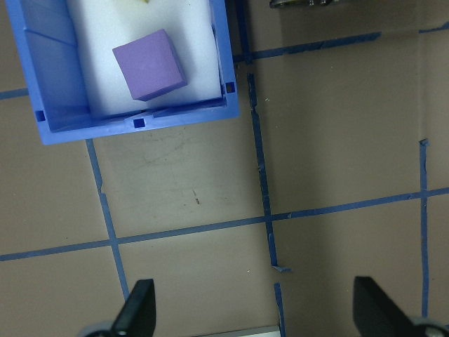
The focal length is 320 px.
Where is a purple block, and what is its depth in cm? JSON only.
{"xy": [149, 61], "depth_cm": 35.5}
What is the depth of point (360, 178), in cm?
48.3
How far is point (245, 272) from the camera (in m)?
0.517
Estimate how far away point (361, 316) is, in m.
0.132
